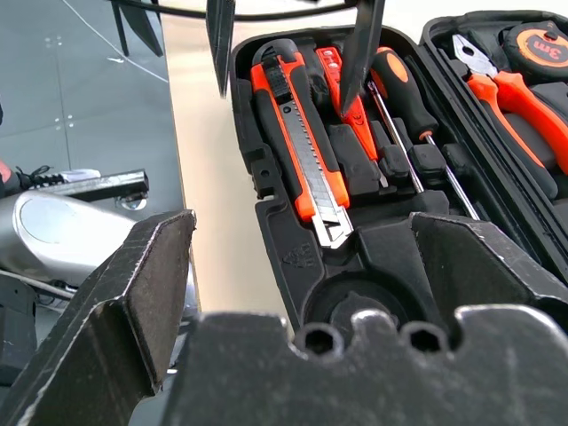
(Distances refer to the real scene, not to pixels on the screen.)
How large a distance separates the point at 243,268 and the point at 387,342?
0.15 m

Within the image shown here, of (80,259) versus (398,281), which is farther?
(80,259)

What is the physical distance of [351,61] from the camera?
0.697ft

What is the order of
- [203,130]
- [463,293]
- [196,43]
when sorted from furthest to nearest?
[196,43] > [203,130] > [463,293]

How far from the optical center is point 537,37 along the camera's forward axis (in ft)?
0.90

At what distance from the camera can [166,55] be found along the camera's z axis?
276 mm

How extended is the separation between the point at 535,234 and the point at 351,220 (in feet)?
0.31

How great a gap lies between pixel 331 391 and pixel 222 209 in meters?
0.18

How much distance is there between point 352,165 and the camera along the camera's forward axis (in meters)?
0.21

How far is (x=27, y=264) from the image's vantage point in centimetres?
32.1

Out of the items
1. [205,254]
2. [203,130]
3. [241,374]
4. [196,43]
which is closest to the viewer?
[241,374]

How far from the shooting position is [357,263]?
0.18m

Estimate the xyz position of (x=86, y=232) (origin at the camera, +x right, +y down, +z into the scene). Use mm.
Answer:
(-203, 24, 365)

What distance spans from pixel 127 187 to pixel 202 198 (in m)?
0.79

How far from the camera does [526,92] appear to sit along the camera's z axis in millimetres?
240

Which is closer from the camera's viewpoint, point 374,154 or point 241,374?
point 241,374

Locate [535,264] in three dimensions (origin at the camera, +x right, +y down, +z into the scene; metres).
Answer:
(0.046, 0.010, 0.063)

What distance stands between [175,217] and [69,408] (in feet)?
0.15

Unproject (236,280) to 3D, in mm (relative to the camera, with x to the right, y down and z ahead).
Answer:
(-24, 38, 192)

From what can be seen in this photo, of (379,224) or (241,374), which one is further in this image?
(379,224)

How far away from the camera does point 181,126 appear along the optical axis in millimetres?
245

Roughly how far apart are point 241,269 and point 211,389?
0.15m

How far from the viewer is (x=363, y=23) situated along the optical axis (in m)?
0.20
